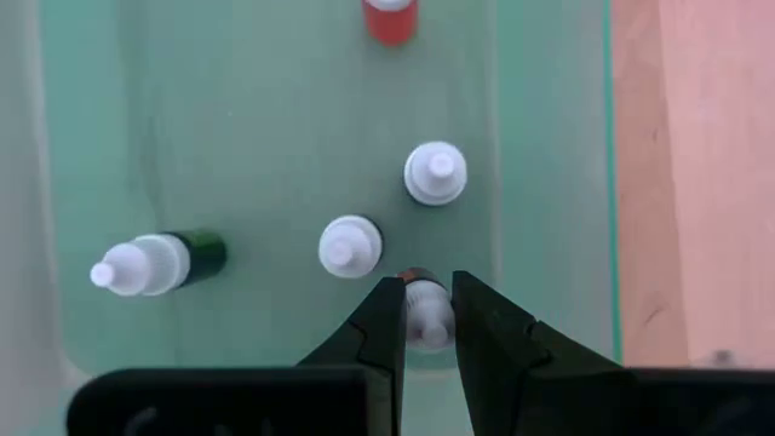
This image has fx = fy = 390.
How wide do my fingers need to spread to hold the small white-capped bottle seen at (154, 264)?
Around 1.7 cm across.
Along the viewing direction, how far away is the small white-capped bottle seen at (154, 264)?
10.7 cm.
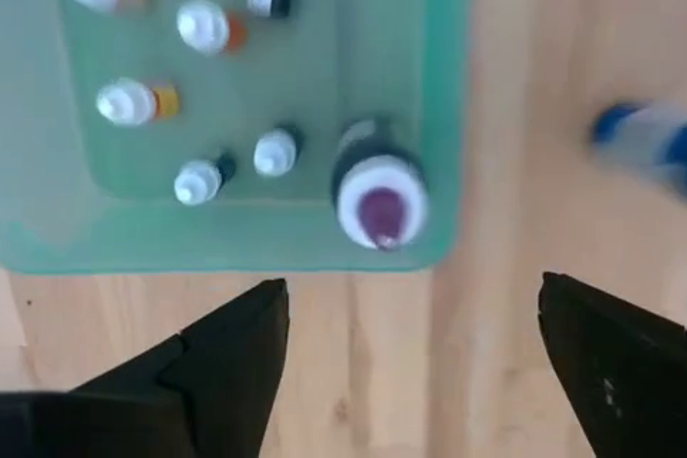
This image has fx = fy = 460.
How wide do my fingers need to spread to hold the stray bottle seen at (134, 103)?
Around 1.8 cm across.
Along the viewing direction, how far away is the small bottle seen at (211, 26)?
18.1 cm.
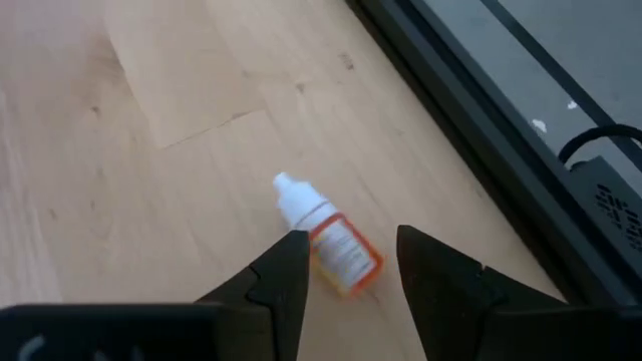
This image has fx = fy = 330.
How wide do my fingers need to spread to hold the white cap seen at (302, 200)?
Around 1.4 cm across.
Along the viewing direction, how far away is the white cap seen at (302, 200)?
11.4 cm.
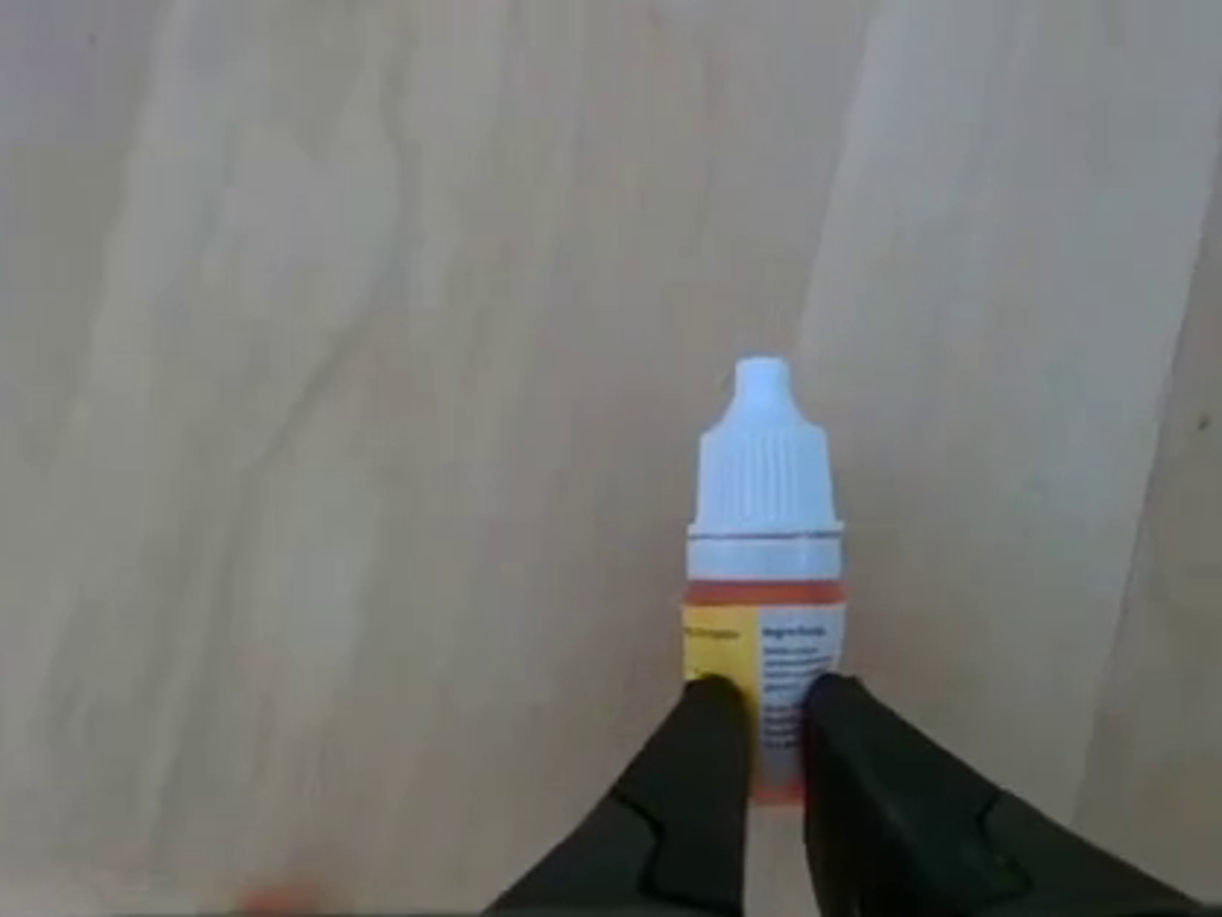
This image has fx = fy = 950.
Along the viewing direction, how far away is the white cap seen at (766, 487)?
10.6 cm.
